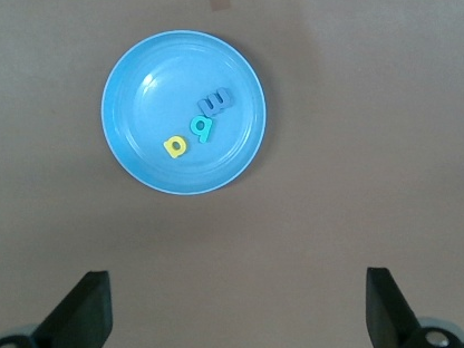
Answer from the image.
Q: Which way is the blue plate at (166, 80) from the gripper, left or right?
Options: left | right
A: left
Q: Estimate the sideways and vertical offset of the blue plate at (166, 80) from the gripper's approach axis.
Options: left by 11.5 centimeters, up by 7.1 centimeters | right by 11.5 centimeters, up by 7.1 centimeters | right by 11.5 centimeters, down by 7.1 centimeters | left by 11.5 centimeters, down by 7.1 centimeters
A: left by 11.5 centimeters, up by 7.1 centimeters
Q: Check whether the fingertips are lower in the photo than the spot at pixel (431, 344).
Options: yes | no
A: no
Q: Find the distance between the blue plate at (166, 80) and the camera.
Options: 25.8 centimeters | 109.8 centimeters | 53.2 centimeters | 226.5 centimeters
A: 53.2 centimeters
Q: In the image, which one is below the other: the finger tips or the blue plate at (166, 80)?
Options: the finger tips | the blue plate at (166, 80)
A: the finger tips
